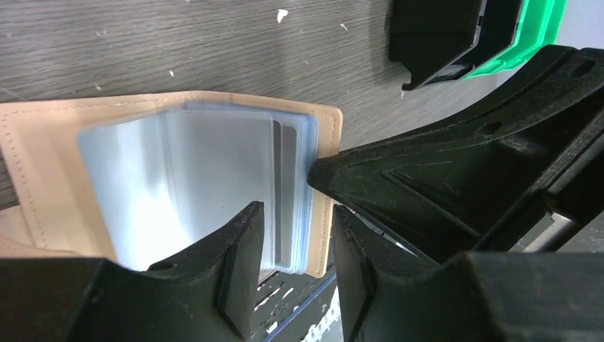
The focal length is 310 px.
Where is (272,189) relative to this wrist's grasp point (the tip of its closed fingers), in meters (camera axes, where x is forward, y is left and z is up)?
(0.008, 0.013, 0.010)

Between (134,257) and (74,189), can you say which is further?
(134,257)

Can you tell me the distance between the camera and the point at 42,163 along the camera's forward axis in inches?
5.04

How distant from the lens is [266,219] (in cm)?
16.5

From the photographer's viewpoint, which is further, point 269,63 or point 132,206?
point 269,63

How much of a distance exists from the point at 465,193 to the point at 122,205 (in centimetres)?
16.3

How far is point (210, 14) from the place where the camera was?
0.16 meters

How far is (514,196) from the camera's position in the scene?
0.388 ft

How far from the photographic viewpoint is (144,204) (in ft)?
0.53

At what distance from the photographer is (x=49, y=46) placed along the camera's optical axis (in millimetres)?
122

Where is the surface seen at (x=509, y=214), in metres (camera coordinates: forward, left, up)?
(0.119, -0.081, -0.016)

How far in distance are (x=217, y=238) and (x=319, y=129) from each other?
0.233ft

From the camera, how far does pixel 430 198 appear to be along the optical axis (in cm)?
13.6

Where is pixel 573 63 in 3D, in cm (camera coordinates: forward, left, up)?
(11.0, -9.8, 4.0)

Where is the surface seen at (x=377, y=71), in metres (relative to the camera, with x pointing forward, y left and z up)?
(0.288, -0.071, 0.095)

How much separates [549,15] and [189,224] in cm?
48.2

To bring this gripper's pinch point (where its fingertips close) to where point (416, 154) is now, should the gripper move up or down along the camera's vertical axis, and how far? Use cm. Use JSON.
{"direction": "up", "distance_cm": 2.6}

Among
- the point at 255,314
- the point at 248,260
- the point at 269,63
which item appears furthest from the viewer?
the point at 255,314

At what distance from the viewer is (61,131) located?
130 millimetres

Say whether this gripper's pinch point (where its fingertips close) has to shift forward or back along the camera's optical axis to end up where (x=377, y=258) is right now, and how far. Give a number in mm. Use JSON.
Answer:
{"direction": "back", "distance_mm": 69}

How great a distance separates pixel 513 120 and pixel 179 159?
15.2 centimetres

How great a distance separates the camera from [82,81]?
132 millimetres

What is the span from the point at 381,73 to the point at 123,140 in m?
0.23

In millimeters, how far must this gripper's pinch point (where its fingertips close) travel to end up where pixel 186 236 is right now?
77

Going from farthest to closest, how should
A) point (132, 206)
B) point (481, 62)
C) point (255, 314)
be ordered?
point (481, 62) > point (255, 314) > point (132, 206)

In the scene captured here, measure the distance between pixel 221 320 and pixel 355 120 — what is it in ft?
0.79
